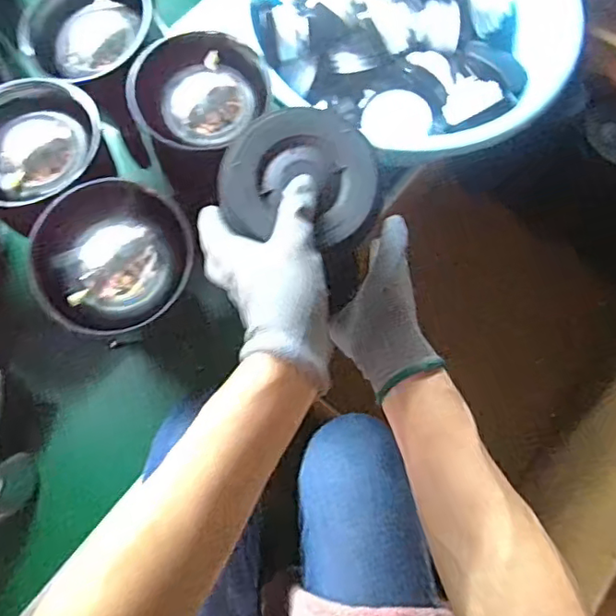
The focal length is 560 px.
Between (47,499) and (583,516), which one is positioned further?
(583,516)

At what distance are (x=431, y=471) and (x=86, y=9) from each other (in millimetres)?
525

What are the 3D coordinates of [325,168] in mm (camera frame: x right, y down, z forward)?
(13, -107, 413)

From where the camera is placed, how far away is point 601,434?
0.848 metres

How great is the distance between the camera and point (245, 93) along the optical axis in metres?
0.514

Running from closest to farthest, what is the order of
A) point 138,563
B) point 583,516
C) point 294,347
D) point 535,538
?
point 138,563 < point 294,347 < point 535,538 < point 583,516

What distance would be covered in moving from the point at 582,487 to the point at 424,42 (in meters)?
0.624

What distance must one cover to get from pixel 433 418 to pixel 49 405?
40.3 cm

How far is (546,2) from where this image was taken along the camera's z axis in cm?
61.5

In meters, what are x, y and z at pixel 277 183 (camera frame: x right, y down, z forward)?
(-0.024, -0.095, 0.414)

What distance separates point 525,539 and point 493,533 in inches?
0.77

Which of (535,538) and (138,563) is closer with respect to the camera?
(138,563)

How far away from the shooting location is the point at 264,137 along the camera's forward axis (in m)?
0.411

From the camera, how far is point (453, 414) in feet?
1.451

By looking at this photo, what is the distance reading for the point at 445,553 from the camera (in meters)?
0.430

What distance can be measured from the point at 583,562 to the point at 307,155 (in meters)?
0.645

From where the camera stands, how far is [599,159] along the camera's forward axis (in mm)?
852

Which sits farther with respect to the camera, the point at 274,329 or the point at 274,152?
the point at 274,152

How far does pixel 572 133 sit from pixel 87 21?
0.716 meters

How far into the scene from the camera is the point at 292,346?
0.343 m

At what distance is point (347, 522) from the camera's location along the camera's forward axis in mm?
504

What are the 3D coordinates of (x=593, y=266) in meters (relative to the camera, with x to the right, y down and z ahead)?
(0.465, -0.077, 0.950)

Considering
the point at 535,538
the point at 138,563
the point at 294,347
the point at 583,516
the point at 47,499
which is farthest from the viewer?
the point at 583,516
